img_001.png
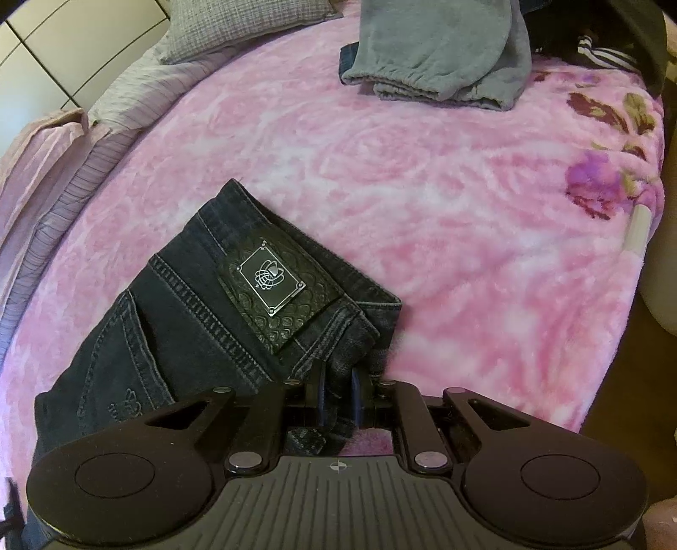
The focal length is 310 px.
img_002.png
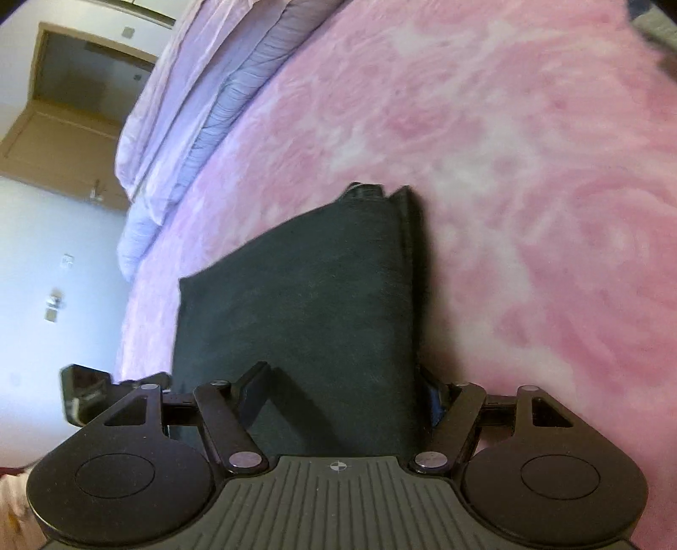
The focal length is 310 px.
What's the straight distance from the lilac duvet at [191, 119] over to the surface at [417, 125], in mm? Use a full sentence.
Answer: Between the lilac duvet at [191, 119] and the surface at [417, 125], the distance is 570 mm.
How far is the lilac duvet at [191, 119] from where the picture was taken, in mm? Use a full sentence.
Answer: Along the camera's viewing axis, the lilac duvet at [191, 119] is 550 mm out.
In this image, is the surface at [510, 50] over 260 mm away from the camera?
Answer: No
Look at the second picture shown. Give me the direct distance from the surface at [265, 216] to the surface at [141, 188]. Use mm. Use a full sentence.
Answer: The direct distance between the surface at [265, 216] and the surface at [141, 188] works out to 737 mm.
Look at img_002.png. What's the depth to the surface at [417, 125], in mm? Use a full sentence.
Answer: From the lens, the surface at [417, 125] is about 196 mm away.
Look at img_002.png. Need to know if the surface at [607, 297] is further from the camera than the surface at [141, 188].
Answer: No
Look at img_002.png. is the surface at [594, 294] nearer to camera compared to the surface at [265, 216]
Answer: Yes
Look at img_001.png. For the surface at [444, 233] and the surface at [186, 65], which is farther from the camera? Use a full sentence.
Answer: Of the pair the surface at [444, 233] and the surface at [186, 65], the one farther out is the surface at [186, 65].
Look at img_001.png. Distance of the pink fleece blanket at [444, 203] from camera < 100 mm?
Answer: No
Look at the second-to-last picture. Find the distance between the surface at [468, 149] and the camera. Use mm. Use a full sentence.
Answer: Relative to the camera, the surface at [468, 149] sits at a depth of 214 mm.
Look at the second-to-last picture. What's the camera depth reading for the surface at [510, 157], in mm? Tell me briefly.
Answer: The camera depth at the surface at [510, 157] is 196 mm.
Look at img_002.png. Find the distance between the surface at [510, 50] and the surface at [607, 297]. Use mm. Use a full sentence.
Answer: The distance separating the surface at [510, 50] and the surface at [607, 297] is roughly 176 mm.
